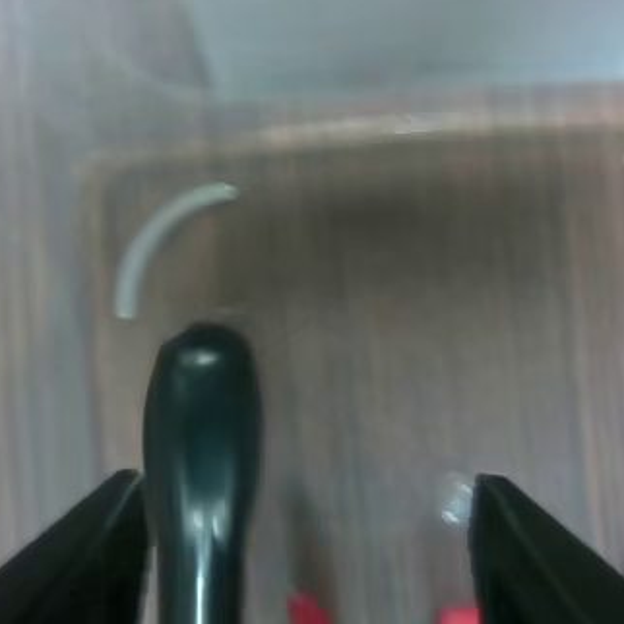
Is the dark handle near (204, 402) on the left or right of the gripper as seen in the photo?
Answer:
left
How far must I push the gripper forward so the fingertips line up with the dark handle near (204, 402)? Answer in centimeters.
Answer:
roughly 3.3 cm
